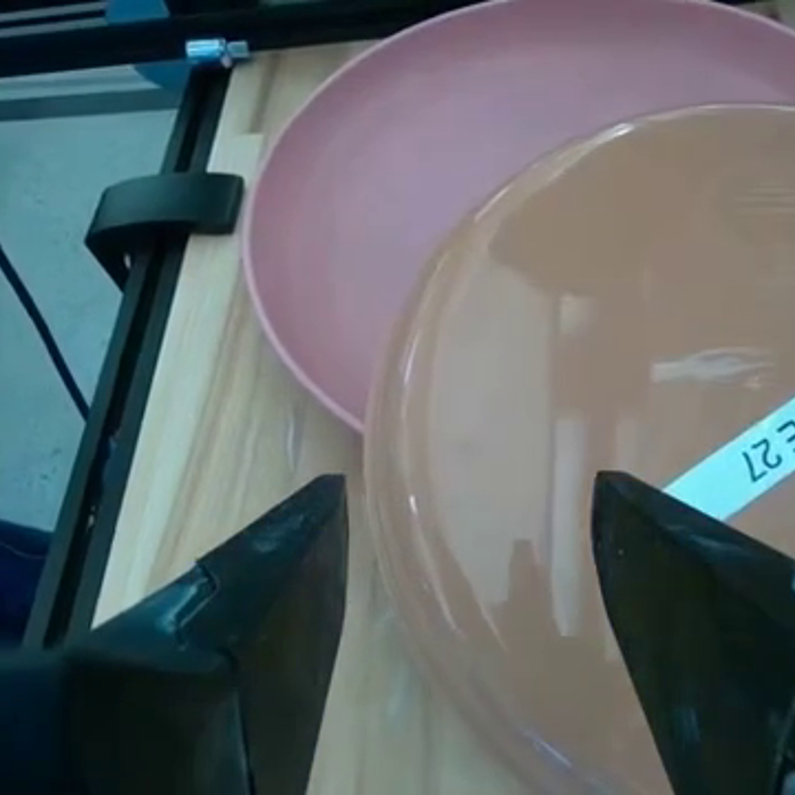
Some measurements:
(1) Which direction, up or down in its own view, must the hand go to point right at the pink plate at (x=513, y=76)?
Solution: Up, in the image.
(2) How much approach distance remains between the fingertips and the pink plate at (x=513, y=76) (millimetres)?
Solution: 191 millimetres ahead.
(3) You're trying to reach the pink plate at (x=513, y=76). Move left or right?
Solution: Looks like right.
